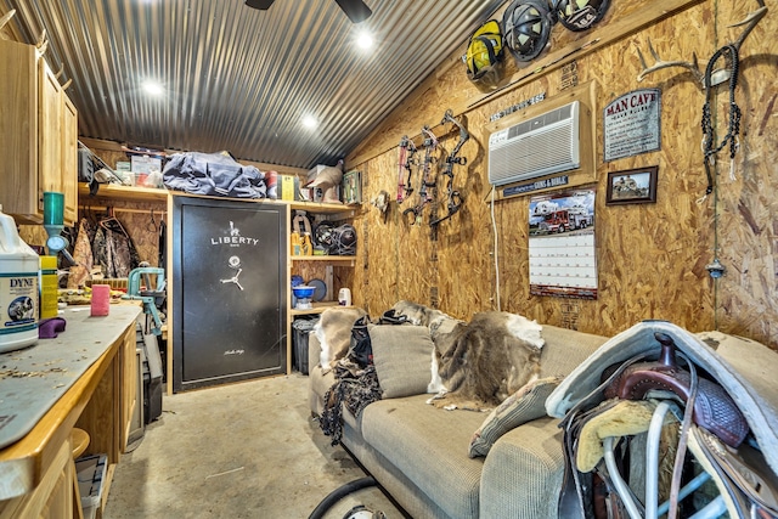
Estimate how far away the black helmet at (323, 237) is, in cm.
452.0
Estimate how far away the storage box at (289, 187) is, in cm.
408.6
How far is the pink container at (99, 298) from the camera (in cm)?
173.6
